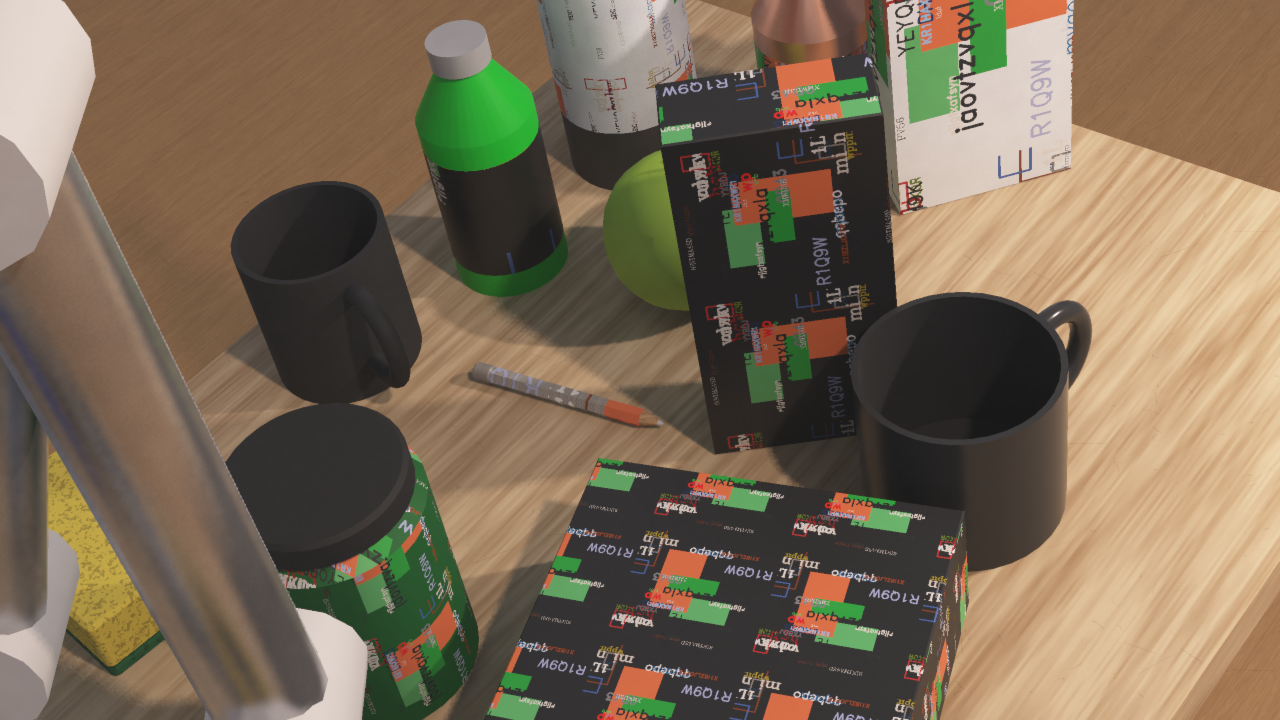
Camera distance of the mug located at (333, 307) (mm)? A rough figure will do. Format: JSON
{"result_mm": 897}
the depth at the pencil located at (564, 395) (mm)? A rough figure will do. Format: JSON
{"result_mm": 910}
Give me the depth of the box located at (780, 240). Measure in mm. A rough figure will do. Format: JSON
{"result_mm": 788}
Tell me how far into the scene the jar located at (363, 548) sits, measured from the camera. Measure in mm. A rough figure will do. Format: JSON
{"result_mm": 719}
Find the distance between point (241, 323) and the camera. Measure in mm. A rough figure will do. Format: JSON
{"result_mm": 2341}
